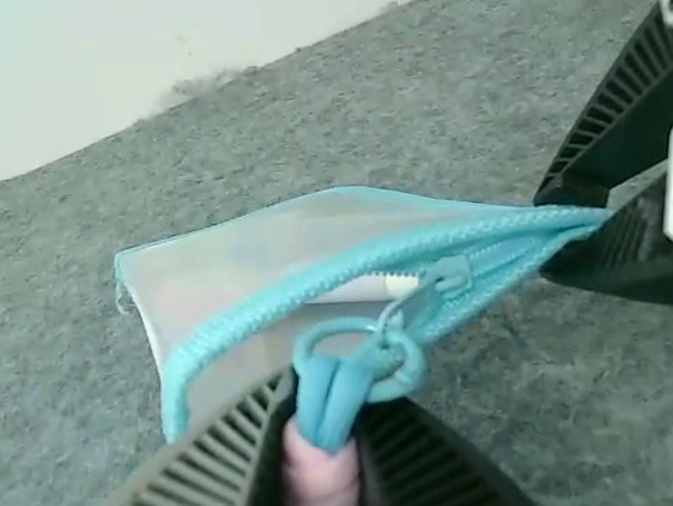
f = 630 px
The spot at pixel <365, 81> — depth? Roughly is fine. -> 414 millimetres
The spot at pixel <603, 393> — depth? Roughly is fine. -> 222 millimetres
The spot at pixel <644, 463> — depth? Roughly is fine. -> 202 millimetres
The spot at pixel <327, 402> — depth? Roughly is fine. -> 106 millimetres
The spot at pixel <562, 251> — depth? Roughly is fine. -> 155 millimetres
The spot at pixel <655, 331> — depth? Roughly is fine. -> 233 millimetres
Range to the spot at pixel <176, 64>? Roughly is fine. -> 449 millimetres
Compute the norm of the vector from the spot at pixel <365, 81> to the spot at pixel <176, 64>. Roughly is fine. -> 134 millimetres
